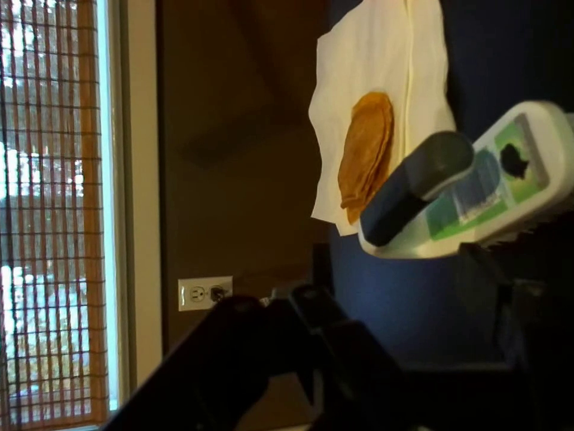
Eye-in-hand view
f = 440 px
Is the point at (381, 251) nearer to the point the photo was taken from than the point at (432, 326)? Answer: yep
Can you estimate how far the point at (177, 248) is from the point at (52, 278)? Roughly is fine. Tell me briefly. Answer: I get 10 in.
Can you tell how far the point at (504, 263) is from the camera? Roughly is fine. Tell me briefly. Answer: 8 in or so.
